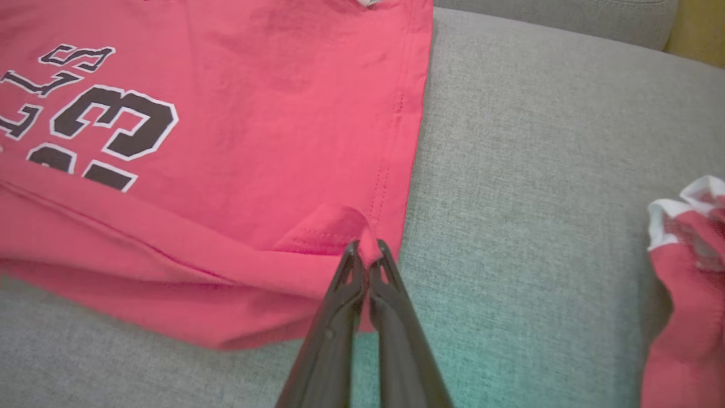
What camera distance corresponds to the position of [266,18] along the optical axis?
18.6cm

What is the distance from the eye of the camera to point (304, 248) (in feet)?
0.410

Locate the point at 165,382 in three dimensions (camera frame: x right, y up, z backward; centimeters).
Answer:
(-8.4, -6.6, -11.5)

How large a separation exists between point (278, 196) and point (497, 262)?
0.108 meters

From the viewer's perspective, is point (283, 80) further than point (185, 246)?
Yes

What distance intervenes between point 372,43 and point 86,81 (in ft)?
0.623

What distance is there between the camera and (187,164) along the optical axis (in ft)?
0.473

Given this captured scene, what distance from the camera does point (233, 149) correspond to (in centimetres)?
14.9

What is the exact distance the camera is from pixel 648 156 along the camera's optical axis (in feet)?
0.498

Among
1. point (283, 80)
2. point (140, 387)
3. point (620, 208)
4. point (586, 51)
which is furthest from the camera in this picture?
point (586, 51)

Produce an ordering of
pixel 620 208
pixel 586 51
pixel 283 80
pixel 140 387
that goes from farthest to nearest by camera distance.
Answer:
1. pixel 586 51
2. pixel 283 80
3. pixel 620 208
4. pixel 140 387

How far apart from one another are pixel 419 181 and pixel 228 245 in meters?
0.095

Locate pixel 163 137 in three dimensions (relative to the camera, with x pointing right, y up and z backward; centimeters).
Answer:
(-11.0, 4.9, -15.2)

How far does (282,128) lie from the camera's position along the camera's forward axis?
15.6 cm

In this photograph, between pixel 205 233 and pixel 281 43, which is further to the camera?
pixel 281 43

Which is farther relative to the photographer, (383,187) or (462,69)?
(462,69)

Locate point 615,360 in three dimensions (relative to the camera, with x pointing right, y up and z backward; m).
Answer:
(0.107, -0.057, -0.113)

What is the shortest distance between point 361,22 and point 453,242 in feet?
0.568

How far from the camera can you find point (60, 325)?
123 millimetres

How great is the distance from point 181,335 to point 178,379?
0.060 ft

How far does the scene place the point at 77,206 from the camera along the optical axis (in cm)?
12.6

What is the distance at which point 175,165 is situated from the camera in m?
0.144

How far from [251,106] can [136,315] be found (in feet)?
0.398
